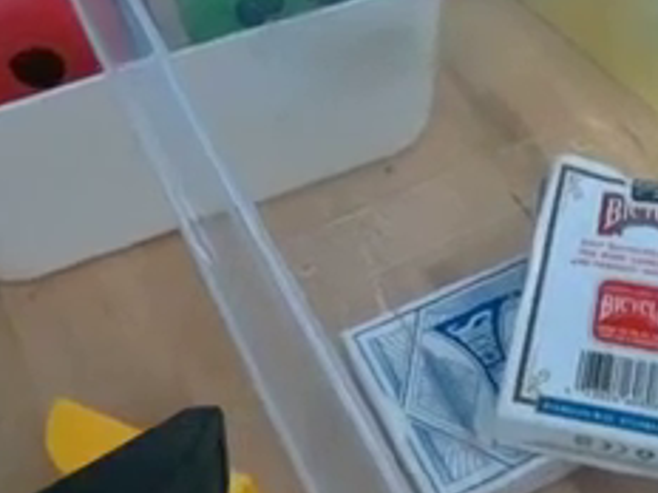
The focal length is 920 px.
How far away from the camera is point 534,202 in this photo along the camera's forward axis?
33.0cm

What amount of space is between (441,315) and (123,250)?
0.123 m

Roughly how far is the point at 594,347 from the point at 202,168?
13.9cm

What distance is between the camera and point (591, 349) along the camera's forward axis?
24.6cm

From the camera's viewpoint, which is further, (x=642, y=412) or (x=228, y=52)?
(x=228, y=52)

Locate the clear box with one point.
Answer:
[276,332]

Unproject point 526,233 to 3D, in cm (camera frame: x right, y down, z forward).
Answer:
(7.0, -0.5, 32.2)

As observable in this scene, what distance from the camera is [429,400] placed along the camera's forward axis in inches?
10.51

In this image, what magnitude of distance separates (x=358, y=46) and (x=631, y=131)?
0.382 ft

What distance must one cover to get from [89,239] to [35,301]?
0.096ft

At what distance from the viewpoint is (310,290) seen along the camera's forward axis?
0.320m

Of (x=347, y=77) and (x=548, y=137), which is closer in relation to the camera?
(x=347, y=77)

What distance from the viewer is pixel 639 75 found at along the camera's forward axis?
34.9 cm

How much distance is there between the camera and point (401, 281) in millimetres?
317

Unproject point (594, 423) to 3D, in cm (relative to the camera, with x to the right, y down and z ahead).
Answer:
(6.9, 4.6, 23.3)

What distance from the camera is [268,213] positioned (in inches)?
13.47

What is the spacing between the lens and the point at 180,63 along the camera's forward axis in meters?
0.281

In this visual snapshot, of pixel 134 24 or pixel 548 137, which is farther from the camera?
pixel 548 137
